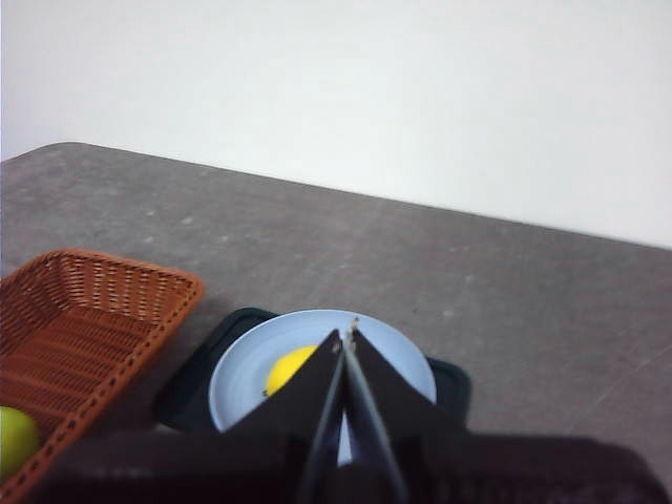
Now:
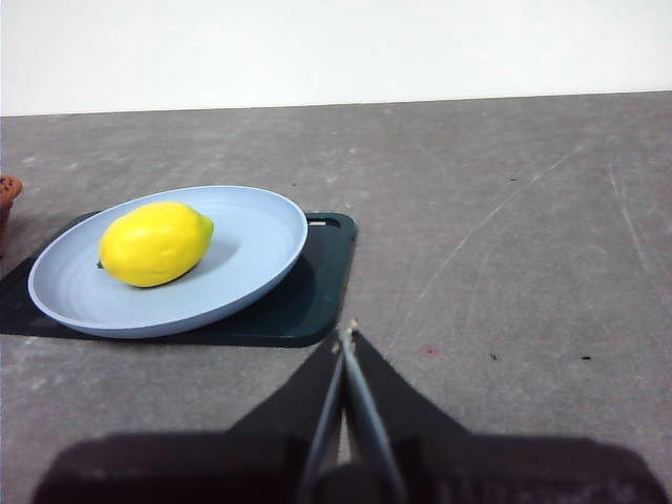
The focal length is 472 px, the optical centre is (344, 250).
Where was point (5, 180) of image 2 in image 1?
[193, 283]
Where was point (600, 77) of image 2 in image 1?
out of view
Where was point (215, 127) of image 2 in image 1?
[344, 216]
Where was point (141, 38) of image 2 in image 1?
[295, 121]
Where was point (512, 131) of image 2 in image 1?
[626, 292]
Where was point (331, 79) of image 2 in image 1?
[455, 188]
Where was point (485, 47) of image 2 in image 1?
[613, 193]
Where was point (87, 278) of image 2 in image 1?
[246, 391]
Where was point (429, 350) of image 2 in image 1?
out of view
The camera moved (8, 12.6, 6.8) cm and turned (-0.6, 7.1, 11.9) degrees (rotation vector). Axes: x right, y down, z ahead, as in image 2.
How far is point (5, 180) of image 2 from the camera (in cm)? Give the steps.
Match in image 1: (193, 283)
Lens distortion: small
Without the rotation = (193, 283) rotated by (0.6, -7.1, -11.9) degrees = (136, 318)
Shift in y = 318 - 180 = 138 px
Pixels from centre = 318 - 250 = 68 px
Depth = (focal length * move down - pixels from centre * move ahead) / shift = (472 * 12.6 - 68 * 6.8) / 138 = (5947.2 - 462.4) / 138 = 5484.8 / 138 = 39.7 cm
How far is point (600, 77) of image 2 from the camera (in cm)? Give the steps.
Match in image 1: out of view, so can't triangulate
Estimated depth ~ 68.3 cm
